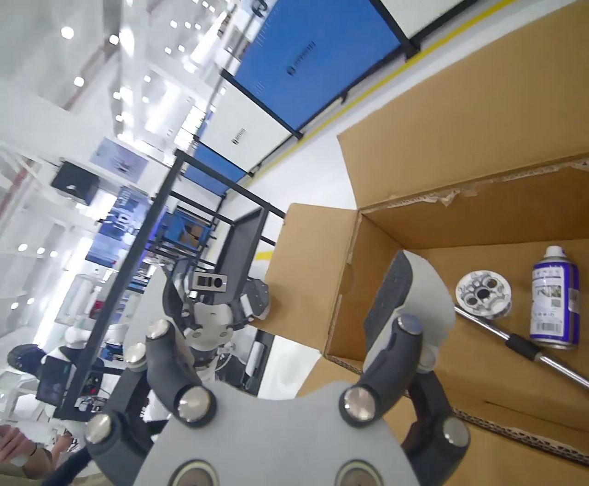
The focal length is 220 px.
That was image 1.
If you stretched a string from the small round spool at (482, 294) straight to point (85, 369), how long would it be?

853 mm

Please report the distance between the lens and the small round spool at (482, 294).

264 mm

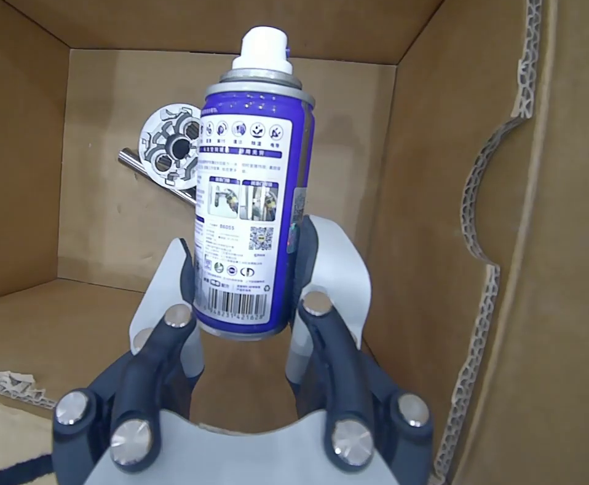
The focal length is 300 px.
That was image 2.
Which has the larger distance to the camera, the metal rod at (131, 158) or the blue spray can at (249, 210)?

the metal rod

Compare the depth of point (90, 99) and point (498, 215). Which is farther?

point (90, 99)

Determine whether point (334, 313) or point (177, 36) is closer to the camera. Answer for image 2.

point (334, 313)

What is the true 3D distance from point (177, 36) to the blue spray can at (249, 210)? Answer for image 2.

200 mm

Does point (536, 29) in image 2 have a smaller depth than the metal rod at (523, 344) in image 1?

yes

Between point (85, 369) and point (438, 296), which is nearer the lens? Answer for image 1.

point (438, 296)

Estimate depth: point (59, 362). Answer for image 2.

157 mm

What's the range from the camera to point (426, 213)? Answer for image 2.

165 mm

